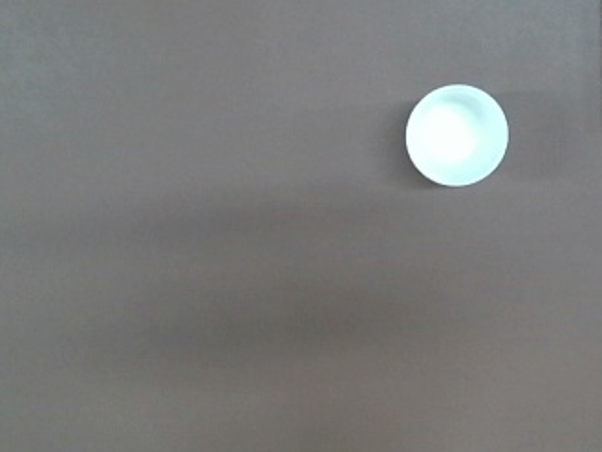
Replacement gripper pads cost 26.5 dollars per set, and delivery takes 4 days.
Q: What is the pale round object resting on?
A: a plain grey-brown surface
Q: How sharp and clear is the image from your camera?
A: The image is somewhat soft and grainy, with the brightest area washed out.
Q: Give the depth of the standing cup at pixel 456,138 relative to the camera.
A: Close to 55.5 centimetres.
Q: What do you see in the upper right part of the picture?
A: a round white cup-like container
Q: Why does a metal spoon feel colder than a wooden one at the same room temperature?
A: Metal conducts heat away from your hand faster than wood does.
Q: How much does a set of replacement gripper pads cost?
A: A set of replacement gripper pads costs 26.5 dollars.
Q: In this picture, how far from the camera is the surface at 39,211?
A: Close to 68.7 centimetres.
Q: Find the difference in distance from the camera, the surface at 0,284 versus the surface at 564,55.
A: By about 13.4 centimetres.
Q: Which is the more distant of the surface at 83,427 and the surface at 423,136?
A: The surface at 83,427 is the farther one.
